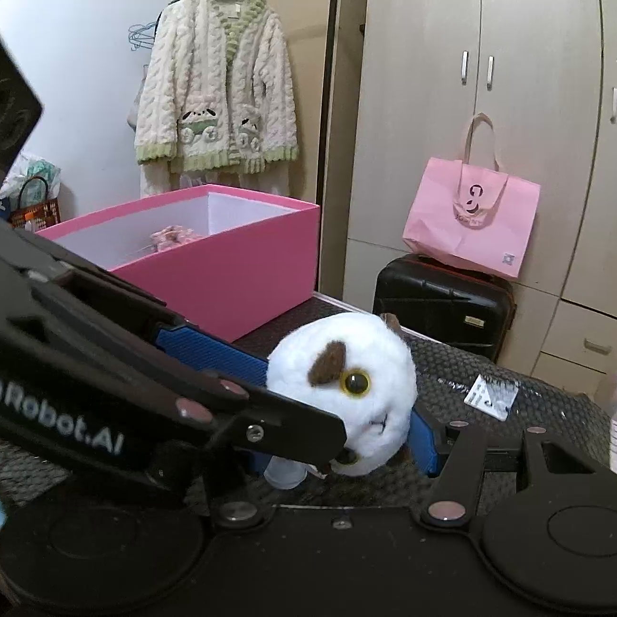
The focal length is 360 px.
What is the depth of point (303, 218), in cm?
34.0
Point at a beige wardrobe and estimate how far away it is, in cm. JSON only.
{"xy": [590, 90], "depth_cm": 58.2}
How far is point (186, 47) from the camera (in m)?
0.69
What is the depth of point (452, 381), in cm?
29.8
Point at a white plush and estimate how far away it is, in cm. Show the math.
Location: (376, 350)
Opposite edges: (305, 325), (400, 446)
Apparent size = sqrt((400 - 305)**2 + (446 - 325)**2) = 154 px
Physical size ~ 5.9 cm
Depth = focal length * physical size / apparent size = 360 * 5.9 / 154 = 13.8 cm
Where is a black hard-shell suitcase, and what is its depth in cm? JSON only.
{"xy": [466, 309], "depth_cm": 80.5}
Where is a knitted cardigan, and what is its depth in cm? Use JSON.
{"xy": [218, 88], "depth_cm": 83.0}
